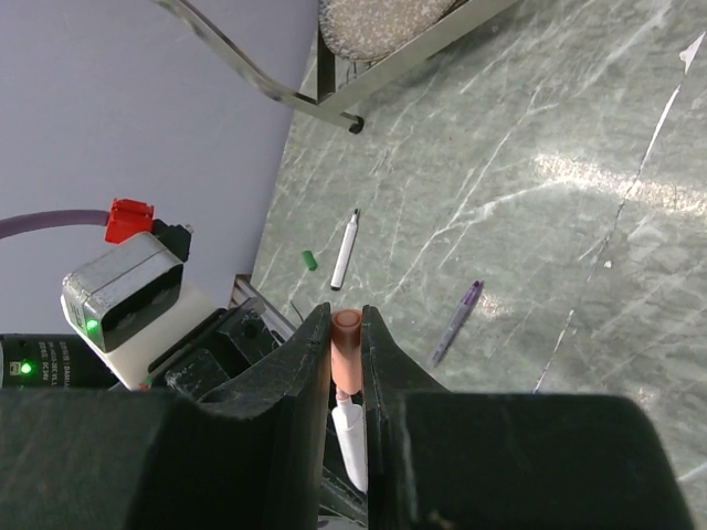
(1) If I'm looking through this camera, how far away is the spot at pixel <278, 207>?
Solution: 69.9 cm
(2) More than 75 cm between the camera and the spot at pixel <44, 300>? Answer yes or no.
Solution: no
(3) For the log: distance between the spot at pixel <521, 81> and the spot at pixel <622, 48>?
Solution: 8.4 cm
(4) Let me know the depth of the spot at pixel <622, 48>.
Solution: 34.2 cm
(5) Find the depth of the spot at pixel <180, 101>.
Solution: 60.6 cm
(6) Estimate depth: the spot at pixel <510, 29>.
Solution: 41.4 cm
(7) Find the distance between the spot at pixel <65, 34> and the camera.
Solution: 50.3 cm
